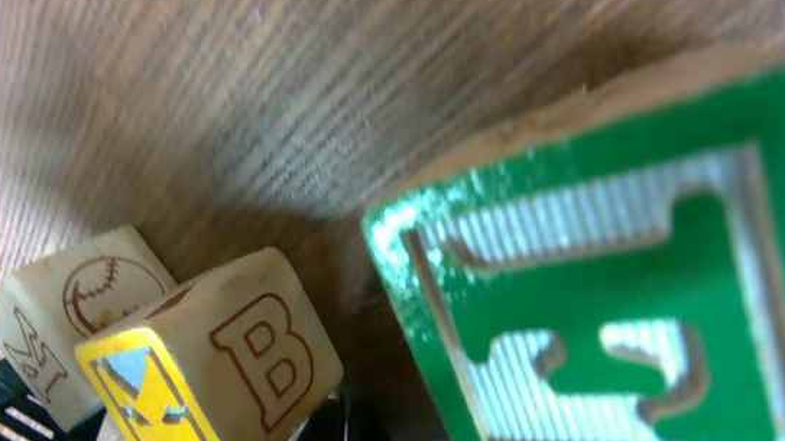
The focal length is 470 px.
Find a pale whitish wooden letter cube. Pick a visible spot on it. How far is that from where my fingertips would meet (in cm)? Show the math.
Where the fingertips would meet: pixel (345, 421), depth ~ 9.5 cm
Pale whitish wooden letter cube: pixel (99, 279), depth ~ 9.6 cm
Forward = object depth - fingertip depth = 9.6 - 9.5 = 0.1 cm
Right of the fingertips ~ -5.1 cm
Down from the fingertips ~ -2.9 cm
Straight-line distance = sqrt(forward**2 + right**2 + down**2) = sqrt(0.1**2 + (-5.1)**2 + (-2.9)**2) = 5.9 cm
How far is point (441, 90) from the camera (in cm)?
6.2
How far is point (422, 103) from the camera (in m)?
0.064
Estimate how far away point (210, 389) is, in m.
0.068
